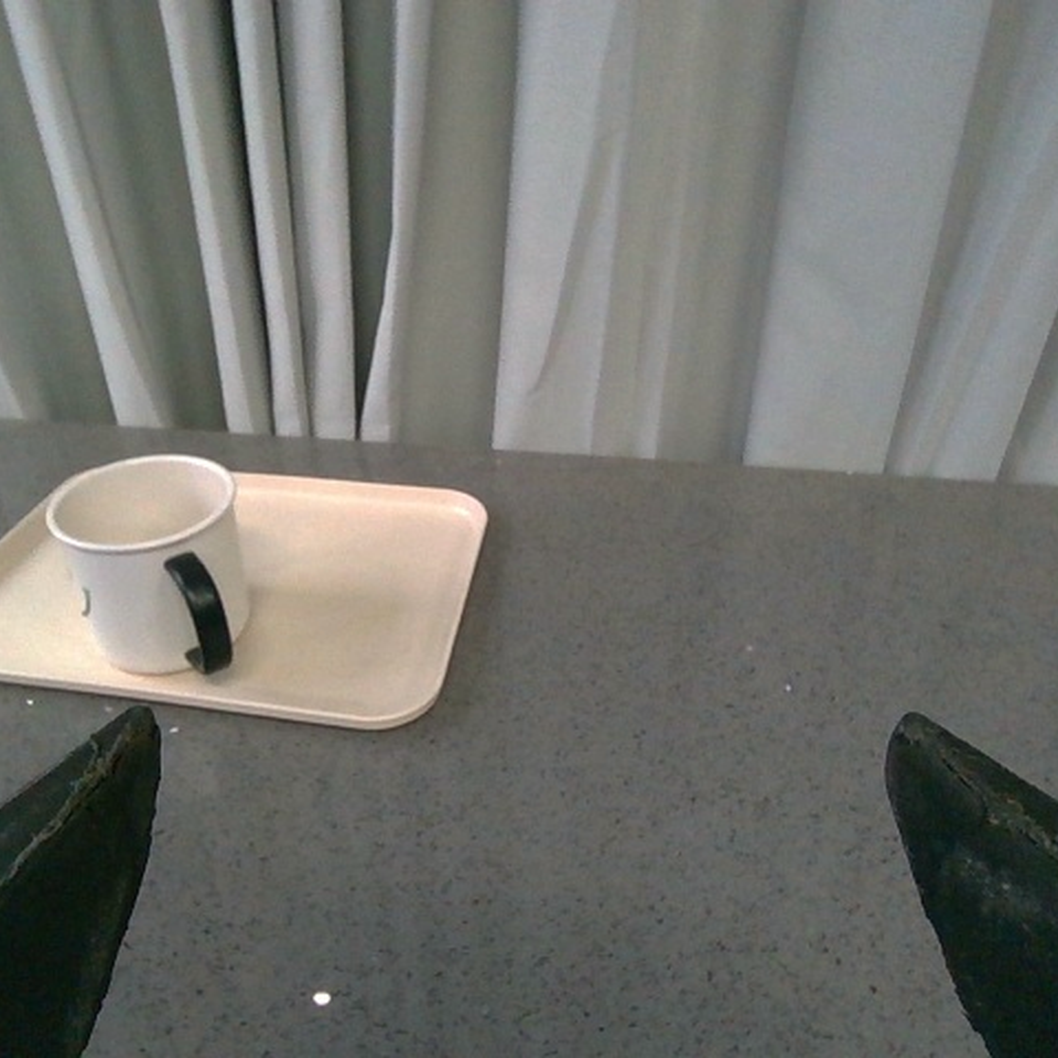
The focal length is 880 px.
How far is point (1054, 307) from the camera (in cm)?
53.5
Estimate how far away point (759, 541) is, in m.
0.575
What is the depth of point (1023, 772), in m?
0.401
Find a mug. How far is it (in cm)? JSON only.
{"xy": [179, 545], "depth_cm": 41.8}
